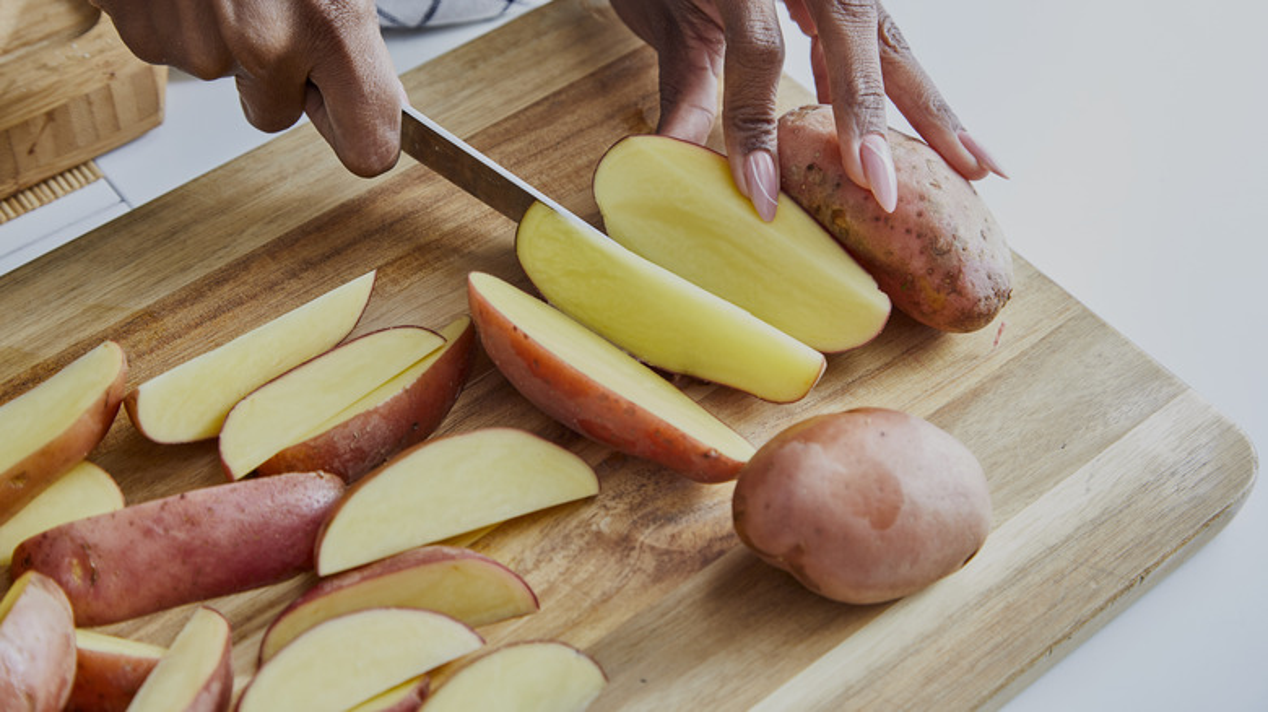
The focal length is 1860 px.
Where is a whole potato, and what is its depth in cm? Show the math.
Position in the image: (862, 503)
Endpoints: (732, 503), (989, 506)
Size in pixels = √((989 - 732)² + (506 - 503)²) = 257 px
Physical size ≈ 7.3 cm
Depth = focal length · physical size / size in pixels = 1860 · 7.3 / 257 = 52.8 cm
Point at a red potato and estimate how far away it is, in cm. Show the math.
Position in the image: (182, 545)
Endpoints: (13, 571), (342, 493)
Size in pixels = √((342 - 13)² + (571 - 493)²) = 338 px
Physical size ≈ 9.9 cm
Depth = focal length · physical size / size in pixels = 1860 · 9.9 / 338 = 54.5 cm
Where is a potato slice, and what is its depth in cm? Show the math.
Position in the image: (659, 311)
Endpoints: (516, 236), (808, 389)
Size in pixels = √((808 - 516)² + (389 - 236)²) = 330 px
Physical size ≈ 10.6 cm
Depth = focal length · physical size / size in pixels = 1860 · 10.6 / 330 = 59.7 cm
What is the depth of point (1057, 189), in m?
0.728
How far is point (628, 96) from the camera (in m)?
0.706
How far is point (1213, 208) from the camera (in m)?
0.720
